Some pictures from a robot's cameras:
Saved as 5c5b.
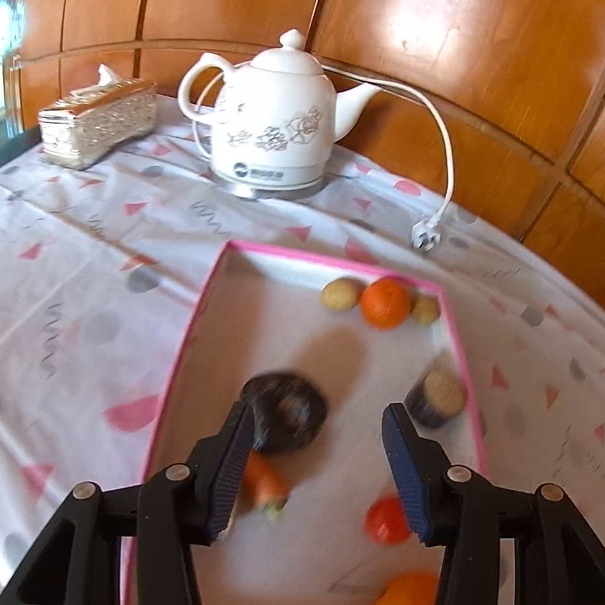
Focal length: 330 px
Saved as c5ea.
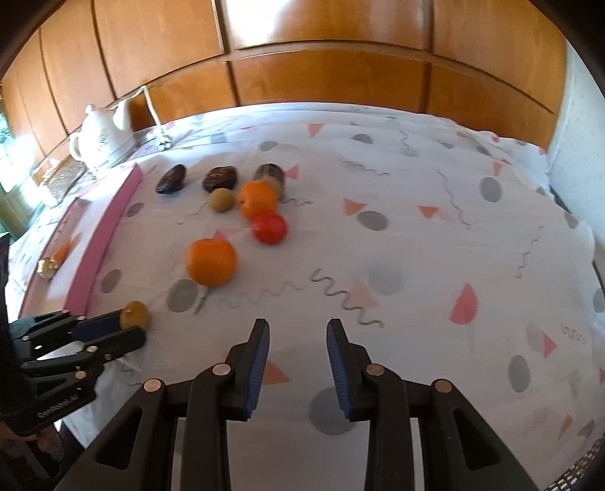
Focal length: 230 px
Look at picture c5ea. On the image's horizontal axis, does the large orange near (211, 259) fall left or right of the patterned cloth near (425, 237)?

left

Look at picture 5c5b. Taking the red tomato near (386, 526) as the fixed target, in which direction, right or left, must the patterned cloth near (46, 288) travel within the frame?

right

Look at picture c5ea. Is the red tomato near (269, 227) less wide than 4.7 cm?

yes

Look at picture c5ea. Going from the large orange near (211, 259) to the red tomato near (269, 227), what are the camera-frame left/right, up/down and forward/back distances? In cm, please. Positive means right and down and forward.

+3.9, -2.8, +3.2

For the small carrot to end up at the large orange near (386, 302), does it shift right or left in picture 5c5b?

right

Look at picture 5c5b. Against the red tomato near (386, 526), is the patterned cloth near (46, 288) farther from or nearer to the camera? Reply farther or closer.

farther

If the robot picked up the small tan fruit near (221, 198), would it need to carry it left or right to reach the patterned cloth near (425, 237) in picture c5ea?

right

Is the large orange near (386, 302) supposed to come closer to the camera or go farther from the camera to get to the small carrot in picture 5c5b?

closer

